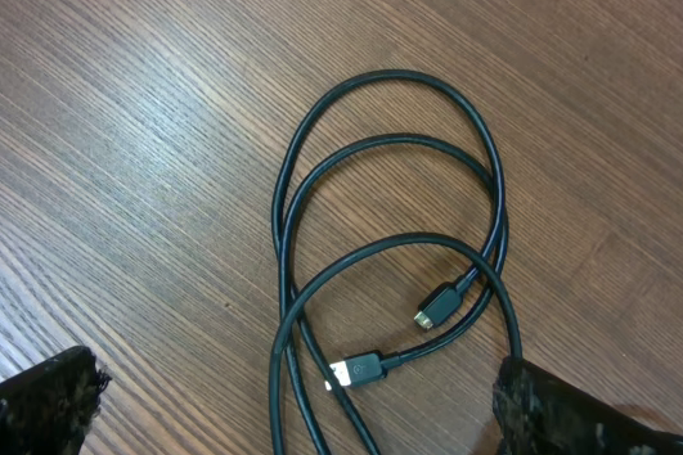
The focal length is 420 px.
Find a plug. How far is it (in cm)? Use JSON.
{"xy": [359, 370], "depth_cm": 21.2}
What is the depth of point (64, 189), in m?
0.221
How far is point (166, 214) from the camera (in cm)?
22.3
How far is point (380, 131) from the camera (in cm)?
23.6
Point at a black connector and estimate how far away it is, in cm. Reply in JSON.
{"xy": [439, 306], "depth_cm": 21.8}
